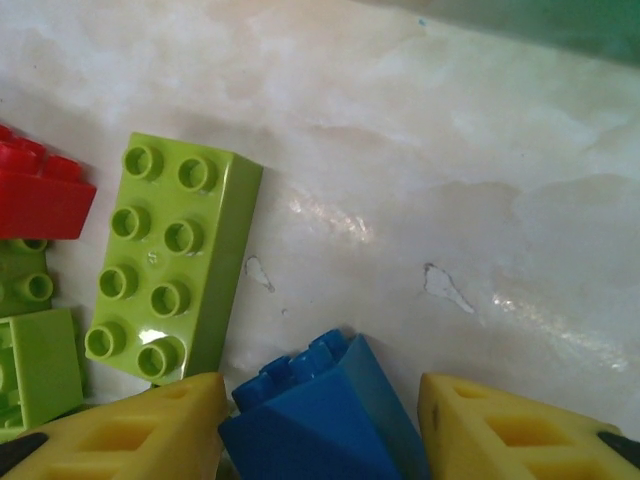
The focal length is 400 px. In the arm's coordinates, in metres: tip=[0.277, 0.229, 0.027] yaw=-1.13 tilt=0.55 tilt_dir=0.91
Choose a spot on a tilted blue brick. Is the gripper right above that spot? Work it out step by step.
Tilted blue brick: at (310, 425)
Where the gripper would land: (322, 392)
Error right in the image ≈ -0.002 m
Error up in the image ≈ -0.006 m
Image right, in the arm's axes = (cos(yaw), sin(yaw)) = (cos(-1.13), sin(-1.13)) = (0.427, -0.904)
Image up, in the arm's axes = (-sin(yaw), cos(yaw)) = (0.904, 0.427)
Move = error right × image right + error up × image up = -0.002 × (0.427, -0.904) + (-0.006) × (0.904, 0.427) = (-0.006, -0.001) m
New position = tip + move = (0.277, 0.229) + (-0.006, -0.001) = (0.271, 0.228) m
Distance to move = √((-0.006)² + (-0.001)²) = 0.006 m
Lined up (within 0.02 m)? 0.006 < 0.02, so yes
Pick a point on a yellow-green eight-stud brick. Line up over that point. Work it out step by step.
Yellow-green eight-stud brick: at (170, 259)
Where the gripper would land: (322, 392)
Error right in the image ≈ -0.041 m
Error up in the image ≈ 0.031 m
Image right, in the arm's axes = (cos(yaw), sin(yaw)) = (cos(-1.13), sin(-1.13)) = (0.427, -0.904)
Image up, in the arm's axes = (-sin(yaw), cos(yaw)) = (0.904, 0.427)
Move = error right × image right + error up × image up = -0.041 × (0.427, -0.904) + 0.031 × (0.904, 0.427) = (0.011, 0.050) m
New position = tip + move = (0.277, 0.229) + (0.011, 0.050) = (0.288, 0.279) m
Distance to move = √(0.011² + 0.050²) = 0.051 m
Lined up already (within 0.02 m)? 0.051 ≥ 0.02, so no
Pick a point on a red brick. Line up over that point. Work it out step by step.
Red brick: at (40, 195)
Where the gripper would land: (322, 392)
Error right in the image ≈ -0.083 m
Error up in the image ≈ 0.050 m
Image right, in the arm's axes = (cos(yaw), sin(yaw)) = (cos(-1.13), sin(-1.13)) = (0.427, -0.904)
Image up, in the arm's axes = (-sin(yaw), cos(yaw)) = (0.904, 0.427)
Move = error right × image right + error up × image up = -0.083 × (0.427, -0.904) + 0.050 × (0.904, 0.427) = (0.010, 0.096) m
New position = tip + move = (0.277, 0.229) + (0.010, 0.096) = (0.287, 0.325) m
Distance to move = √(0.010² + 0.096²) = 0.097 m
Lined up already (within 0.02 m)? 0.097 ≥ 0.02, so no
